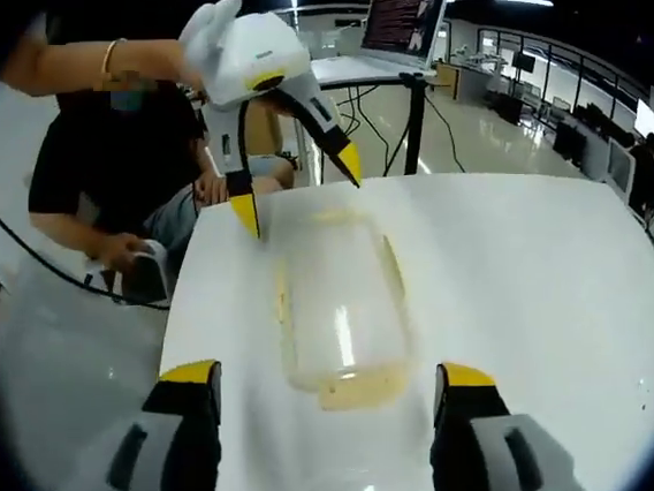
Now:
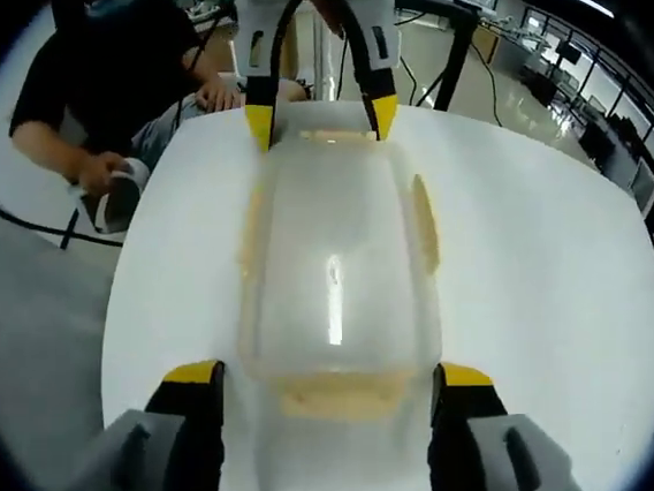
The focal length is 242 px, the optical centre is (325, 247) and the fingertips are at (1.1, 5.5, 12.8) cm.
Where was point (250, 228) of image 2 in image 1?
[278, 294]
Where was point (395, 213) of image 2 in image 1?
[373, 265]
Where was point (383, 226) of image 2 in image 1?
[367, 275]
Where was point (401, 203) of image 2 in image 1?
[379, 259]
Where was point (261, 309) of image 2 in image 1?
[296, 345]
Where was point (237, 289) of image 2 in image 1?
[278, 338]
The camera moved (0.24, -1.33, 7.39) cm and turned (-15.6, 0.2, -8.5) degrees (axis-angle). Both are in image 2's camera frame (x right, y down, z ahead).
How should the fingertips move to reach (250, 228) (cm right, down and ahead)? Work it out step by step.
In image 1: (278, 294)
Lens distortion: too large to triangulate
Depth ≈ 15.8 cm
Right of the camera ≈ -5.1 cm
Down from the camera ≈ -1.3 cm
From the fingertips = (right, down, depth) − fingertips = (-5.1, -1.3, 15.8) − (1.1, 5.5, 12.8) = (-6.2, -6.8, 3.0) cm
Between the fingers? no
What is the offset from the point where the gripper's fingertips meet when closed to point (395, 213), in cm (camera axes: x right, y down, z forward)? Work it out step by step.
In image 1: (373, 265)
Lens distortion: too large to triangulate
Depth ≈ 16.5 cm
Right of the camera ≈ 4.9 cm
Down from the camera ≈ -2.4 cm
From the fingertips = (right, down, depth) − fingertips = (4.9, -2.4, 16.5) − (1.1, 5.5, 12.8) = (3.8, -7.9, 3.7) cm
Between the fingers? no
